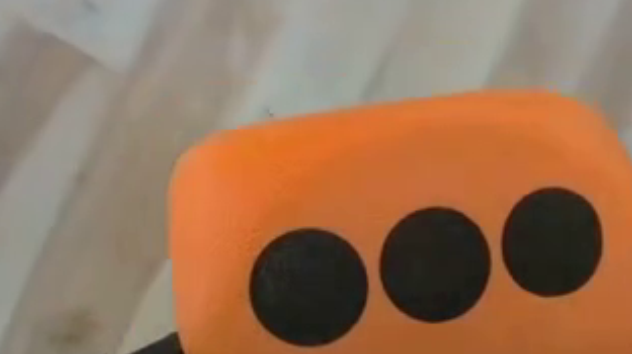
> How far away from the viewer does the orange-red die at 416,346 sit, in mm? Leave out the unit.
94
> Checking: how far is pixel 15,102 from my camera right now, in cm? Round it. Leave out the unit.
25
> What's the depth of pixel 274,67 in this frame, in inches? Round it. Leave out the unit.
11
